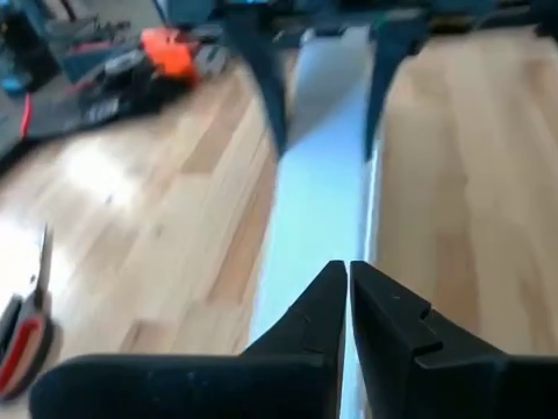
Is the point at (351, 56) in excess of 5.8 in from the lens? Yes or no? Yes
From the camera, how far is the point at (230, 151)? Roughly 46.3 cm
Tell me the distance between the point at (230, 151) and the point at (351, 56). Roughly 24.2 cm
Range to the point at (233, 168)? Roughly 43.7 cm
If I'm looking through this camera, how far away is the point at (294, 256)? Roughly 18.8 cm
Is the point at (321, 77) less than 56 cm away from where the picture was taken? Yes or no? Yes
